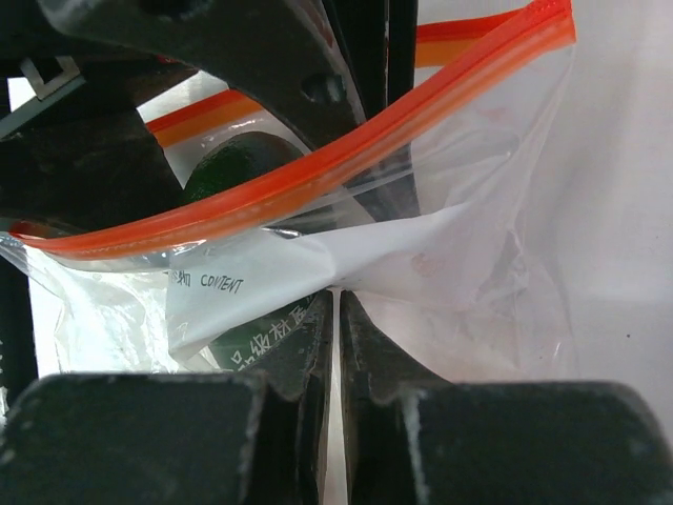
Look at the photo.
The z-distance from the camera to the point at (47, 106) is 4.5 in.
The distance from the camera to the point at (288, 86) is 2.9 in.
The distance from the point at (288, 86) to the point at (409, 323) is 5.2 in.
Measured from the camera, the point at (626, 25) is 5.8 in away.
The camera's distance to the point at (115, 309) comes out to 8.7 in.
